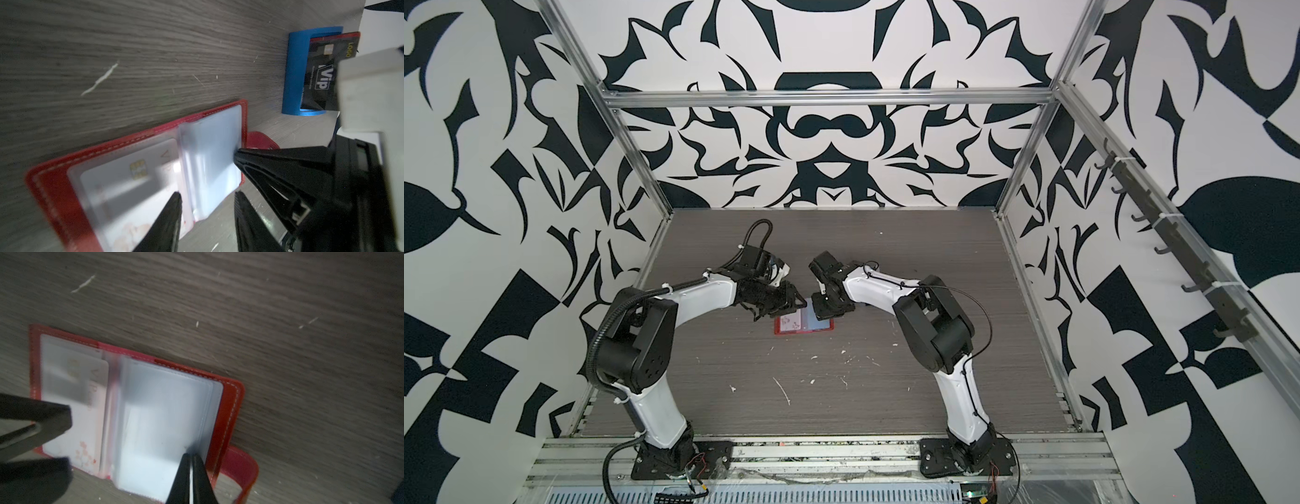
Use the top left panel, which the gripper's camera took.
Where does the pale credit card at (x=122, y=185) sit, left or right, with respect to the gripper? left
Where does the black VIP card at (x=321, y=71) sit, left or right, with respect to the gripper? right
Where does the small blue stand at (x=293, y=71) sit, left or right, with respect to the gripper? right
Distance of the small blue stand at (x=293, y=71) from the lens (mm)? about 196mm
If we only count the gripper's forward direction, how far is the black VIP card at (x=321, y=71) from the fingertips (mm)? about 132mm
